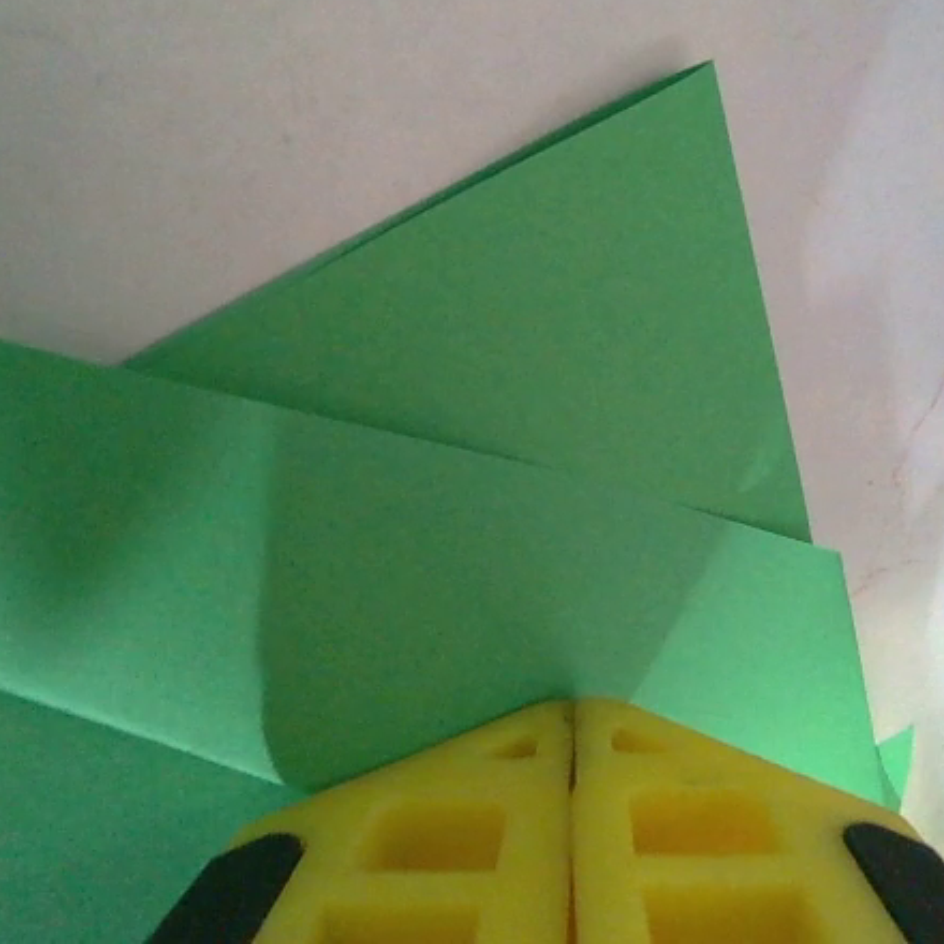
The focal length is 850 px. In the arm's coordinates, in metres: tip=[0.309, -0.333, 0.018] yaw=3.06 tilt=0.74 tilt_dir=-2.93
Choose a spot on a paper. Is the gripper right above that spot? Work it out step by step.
Paper: at (513, 453)
Spot straight below the gripper: (560, 734)
Error right in the image ≈ -0.008 m
Error up in the image ≈ 0.035 m
Image right, in the arm's axes = (cos(yaw), sin(yaw)) = (cos(3.06), sin(3.06)) = (-0.997, 0.082)
Image up, in the arm's axes = (-sin(yaw), cos(yaw)) = (-0.082, -0.997)
Move = error right × image right + error up × image up = -0.008 × (-0.997, 0.082) + 0.035 × (-0.082, -0.997) = (0.005, -0.036) m
Goal = tip + move = (0.309, -0.333) + (0.005, -0.036) = (0.314, -0.369) m
Distance to move = √(0.005² + (-0.036)²) = 0.036 m
Lined up (within 0.02 m)? 0.036 ≥ 0.02, so no
